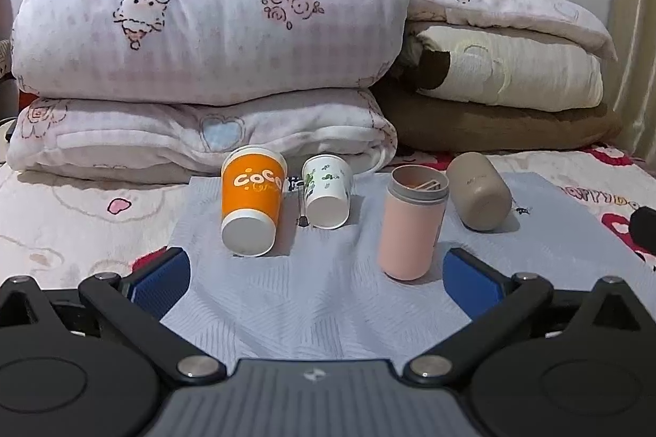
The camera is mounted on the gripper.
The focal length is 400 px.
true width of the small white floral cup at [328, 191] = 6 centimetres.
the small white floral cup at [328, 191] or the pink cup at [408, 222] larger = The pink cup.
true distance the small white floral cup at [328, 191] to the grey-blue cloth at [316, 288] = 12 centimetres.
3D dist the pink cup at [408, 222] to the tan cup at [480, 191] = 15 centimetres.
